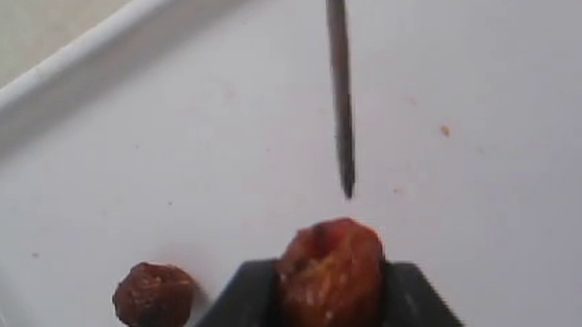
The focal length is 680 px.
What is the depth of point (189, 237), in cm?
24.2
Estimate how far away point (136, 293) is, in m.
0.224
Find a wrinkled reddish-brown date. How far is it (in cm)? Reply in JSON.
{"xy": [331, 265], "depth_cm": 10.8}
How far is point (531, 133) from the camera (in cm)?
22.1
